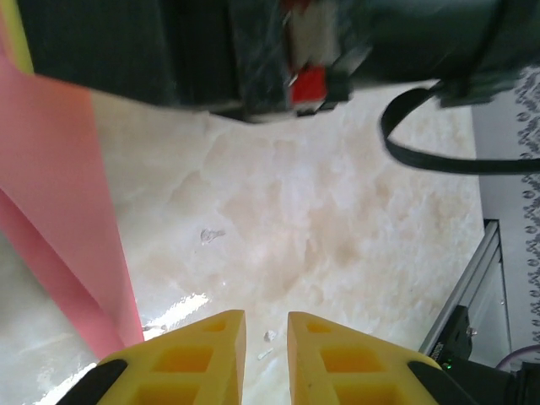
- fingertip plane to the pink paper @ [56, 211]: 3 cm
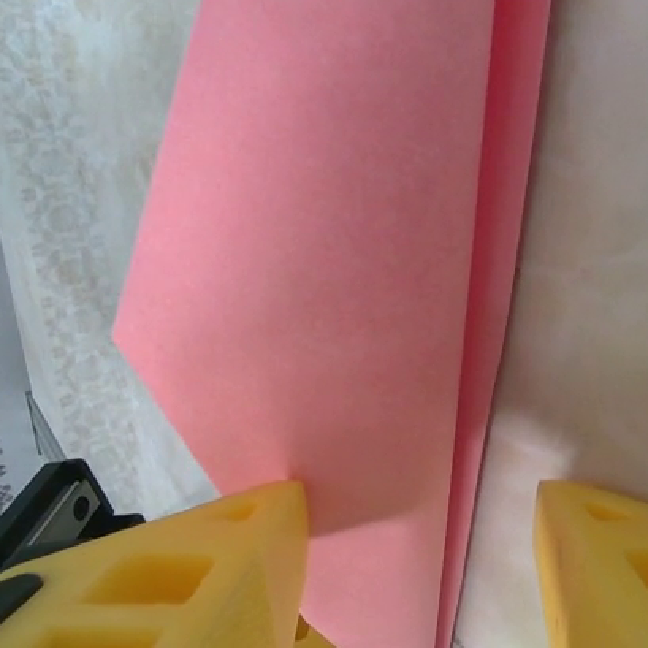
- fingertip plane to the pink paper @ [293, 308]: 2 cm
